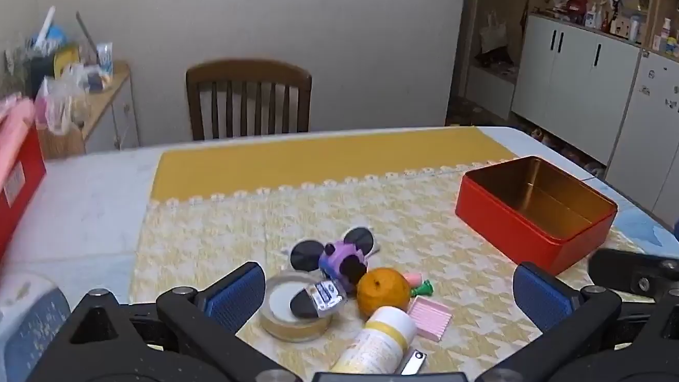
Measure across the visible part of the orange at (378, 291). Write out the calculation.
Physical size: about 5.5 cm
Edge pixels: (356, 296), (409, 285)
Size in the image = sqrt((409 - 356)^2 + (296 - 285)^2) = 54 px
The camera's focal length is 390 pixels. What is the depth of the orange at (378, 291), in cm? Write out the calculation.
Distance = focal length * physical size / size in the image = 390 * 5.5 / 54 = 39.7 cm
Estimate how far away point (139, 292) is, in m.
0.394
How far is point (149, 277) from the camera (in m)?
0.420
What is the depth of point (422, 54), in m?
1.540
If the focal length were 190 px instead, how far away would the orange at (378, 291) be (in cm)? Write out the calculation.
Distance = focal length * physical size / size in the image = 190 * 5.5 / 54 = 19.4 cm
